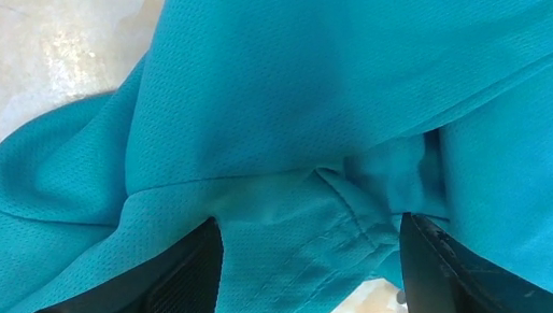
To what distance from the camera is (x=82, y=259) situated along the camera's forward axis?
14.1 cm

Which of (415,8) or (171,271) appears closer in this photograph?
(171,271)

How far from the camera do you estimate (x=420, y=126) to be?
132mm

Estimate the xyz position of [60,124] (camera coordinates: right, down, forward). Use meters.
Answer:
(-0.068, -0.010, 0.152)

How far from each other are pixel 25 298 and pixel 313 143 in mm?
103

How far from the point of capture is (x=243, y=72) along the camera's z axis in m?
0.126

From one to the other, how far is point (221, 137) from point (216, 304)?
1.96 inches

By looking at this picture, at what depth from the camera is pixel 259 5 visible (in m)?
0.123

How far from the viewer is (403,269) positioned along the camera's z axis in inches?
5.84

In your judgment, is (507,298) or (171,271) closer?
(507,298)

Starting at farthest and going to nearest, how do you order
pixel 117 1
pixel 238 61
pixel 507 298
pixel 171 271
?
pixel 117 1
pixel 238 61
pixel 171 271
pixel 507 298

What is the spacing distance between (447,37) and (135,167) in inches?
3.69

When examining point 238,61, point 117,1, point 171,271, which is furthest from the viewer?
point 117,1

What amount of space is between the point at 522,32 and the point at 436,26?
25 mm

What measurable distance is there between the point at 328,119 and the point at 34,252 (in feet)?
0.321

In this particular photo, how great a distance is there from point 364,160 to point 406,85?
0.095 feet

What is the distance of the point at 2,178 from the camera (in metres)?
0.144

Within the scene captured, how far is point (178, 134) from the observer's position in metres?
0.128

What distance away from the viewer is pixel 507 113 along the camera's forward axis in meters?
0.142

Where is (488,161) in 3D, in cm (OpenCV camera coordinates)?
(6.8, 0.2, 14.4)

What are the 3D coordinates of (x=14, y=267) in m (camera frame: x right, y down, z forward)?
(-0.080, 0.034, 0.148)

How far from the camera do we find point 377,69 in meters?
0.128

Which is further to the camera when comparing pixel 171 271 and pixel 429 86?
pixel 429 86
